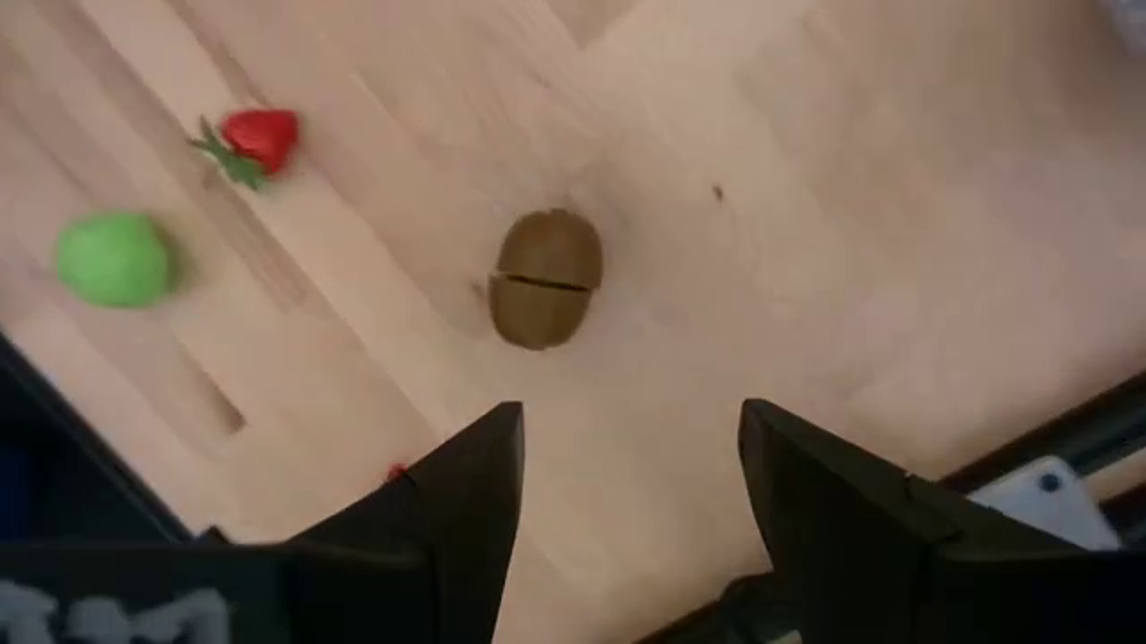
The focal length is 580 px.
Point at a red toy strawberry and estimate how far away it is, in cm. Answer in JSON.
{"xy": [260, 131], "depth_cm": 27.2}
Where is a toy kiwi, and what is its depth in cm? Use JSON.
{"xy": [550, 262], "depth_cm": 25.2}
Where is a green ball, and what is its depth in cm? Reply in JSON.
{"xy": [113, 258], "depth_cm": 28.5}
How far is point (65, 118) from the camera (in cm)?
30.8
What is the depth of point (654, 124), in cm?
27.4
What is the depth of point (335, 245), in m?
0.308
